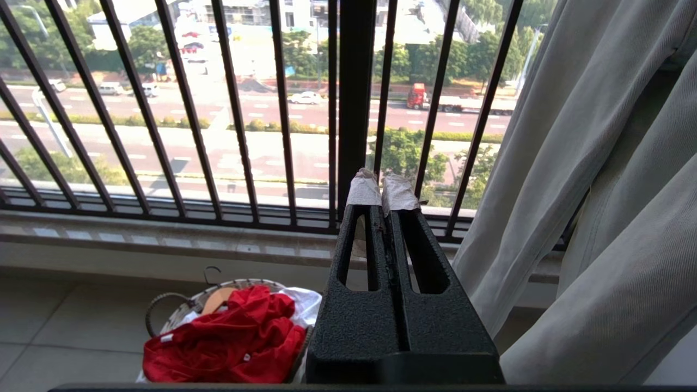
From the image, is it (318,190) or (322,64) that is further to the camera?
(318,190)

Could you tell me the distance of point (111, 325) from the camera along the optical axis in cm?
128.4

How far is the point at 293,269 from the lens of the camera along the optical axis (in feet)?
3.99

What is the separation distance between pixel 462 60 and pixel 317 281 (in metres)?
0.83

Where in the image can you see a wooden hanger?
(217, 298)

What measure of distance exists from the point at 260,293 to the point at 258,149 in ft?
1.58

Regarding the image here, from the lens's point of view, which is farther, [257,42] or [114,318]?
[114,318]

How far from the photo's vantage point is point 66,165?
4.005ft

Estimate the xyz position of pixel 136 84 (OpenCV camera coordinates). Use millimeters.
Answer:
(-579, -305, 971)

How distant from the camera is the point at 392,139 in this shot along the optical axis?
100.2cm

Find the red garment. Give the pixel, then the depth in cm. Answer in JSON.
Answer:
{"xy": [228, 337], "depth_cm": 71.5}

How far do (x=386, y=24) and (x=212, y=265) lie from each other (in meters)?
0.99

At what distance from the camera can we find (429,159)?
1039mm

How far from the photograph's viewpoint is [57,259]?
138.9 centimetres

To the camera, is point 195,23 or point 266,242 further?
point 266,242

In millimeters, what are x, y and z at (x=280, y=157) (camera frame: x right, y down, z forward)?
(-212, -121, 1111)

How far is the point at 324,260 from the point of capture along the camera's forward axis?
45.01 inches

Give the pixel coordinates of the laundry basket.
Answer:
(163, 305)

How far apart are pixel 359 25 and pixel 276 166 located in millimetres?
614

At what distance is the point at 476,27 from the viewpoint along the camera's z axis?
780mm
